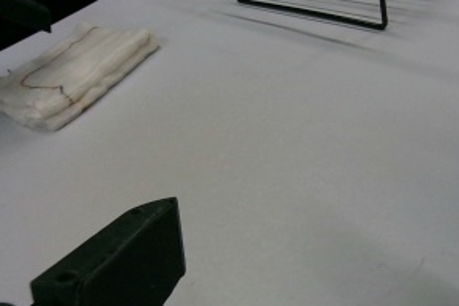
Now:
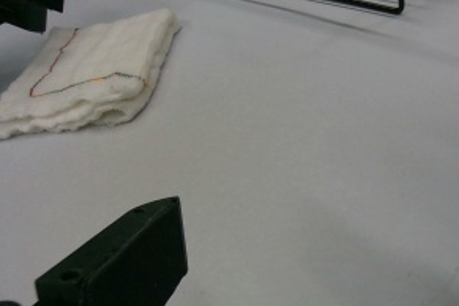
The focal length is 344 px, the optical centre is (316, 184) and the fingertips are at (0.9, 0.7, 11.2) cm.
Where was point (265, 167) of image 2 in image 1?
[256, 170]
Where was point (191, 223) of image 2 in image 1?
[186, 221]
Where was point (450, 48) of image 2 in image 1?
[429, 60]
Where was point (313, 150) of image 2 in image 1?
[301, 155]
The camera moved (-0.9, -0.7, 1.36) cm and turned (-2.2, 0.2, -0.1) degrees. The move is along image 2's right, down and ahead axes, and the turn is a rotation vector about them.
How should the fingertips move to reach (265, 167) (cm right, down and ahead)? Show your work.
Match in image 1: (256, 170)
Lens distortion: small, but the parallax is too slight for a reliable depth
Depth: about 18.9 cm
Right of the camera = (x - centre x) * depth / focal length = (265 - 316) * 18.9 / 344 = -2.8 cm
Down from the camera = (y - centre y) * depth / focal length = (167 - 184) * 18.9 / 344 = -0.9 cm
From the fingertips = (right, down, depth) - fingertips = (-2.8, -0.9, 18.9) - (0.9, 0.7, 11.2) = (-3.7, -1.6, 7.7) cm
Between the fingers? no
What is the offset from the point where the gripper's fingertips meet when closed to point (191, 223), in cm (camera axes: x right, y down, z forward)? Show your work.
Match in image 1: (186, 221)
Lens distortion: small
Corrected for the turn = (186, 221) rotated by (2.2, -0.2, 0.1) degrees = (185, 207)
Parallax in y = 207 - 223 = -16 px
Pixels from centre = 207 - 184 = 23 px
Depth = (focal length * move down - pixels from centre * move ahead) / parallax = (344 * (-0.7) - 23 * 1.36) / (-16) = (-240.8 - 31.28) / (-16) = -272.08 / (-16) = 17.0 cm
Right of the camera = (x - centre x) * depth / focal length = (191 - 316) * 17.0 / 344 = -6.2 cm
Down from the camera = (y - centre y) * depth / focal length = (223 - 184) * 17.0 / 344 = 1.9 cm
From the fingertips = (right, down, depth) - fingertips = (-6.2, 1.9, 17.0) - (0.9, 0.7, 11.2) = (-7.1, 1.2, 5.8) cm
Between the fingers? no
